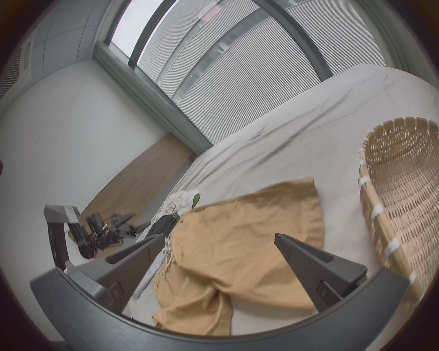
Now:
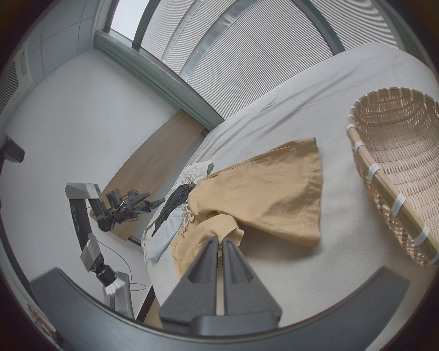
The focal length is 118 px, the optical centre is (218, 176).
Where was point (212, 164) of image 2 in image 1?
[198, 195]
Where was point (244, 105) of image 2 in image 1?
[233, 131]
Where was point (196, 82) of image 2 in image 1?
[187, 106]
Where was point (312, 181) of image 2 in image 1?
[312, 235]
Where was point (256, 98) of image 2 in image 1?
[245, 125]
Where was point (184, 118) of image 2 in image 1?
[172, 141]
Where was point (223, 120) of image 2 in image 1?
[211, 145]
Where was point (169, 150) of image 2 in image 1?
[155, 173]
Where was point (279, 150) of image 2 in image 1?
[272, 191]
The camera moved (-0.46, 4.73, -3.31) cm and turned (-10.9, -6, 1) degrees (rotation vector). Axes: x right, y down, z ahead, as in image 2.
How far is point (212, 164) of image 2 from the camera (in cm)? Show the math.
Match in image 1: (198, 195)
Lens distortion: small
Without the rotation = (198, 195) rotated by (10.9, 6, -1) degrees = (211, 173)
Shift in y = 173 - 164 = 9 px, too small to triangulate
Estimated depth ≈ 61.2 cm
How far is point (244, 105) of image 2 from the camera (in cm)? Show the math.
Match in image 1: (233, 131)
Lens distortion: too large to triangulate
Estimated depth ≈ 111.9 cm
